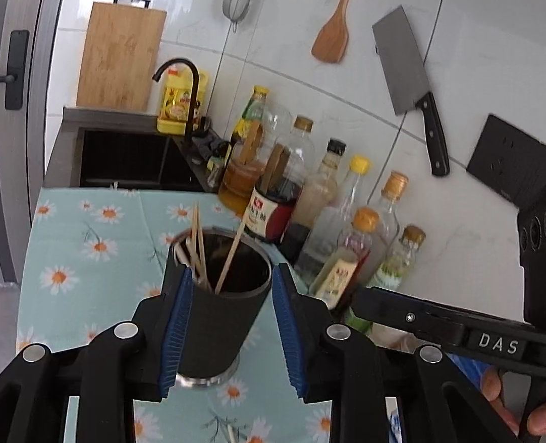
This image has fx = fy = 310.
direct distance the surface at [469, 347]–the surface at [229, 352] (mm) ... 260
farther one between the surface at [469, 347] and the surface at [112, 18] ... surface at [112, 18]
depth diff the surface at [88, 106] - the surface at [318, 86] (mm) ... 232
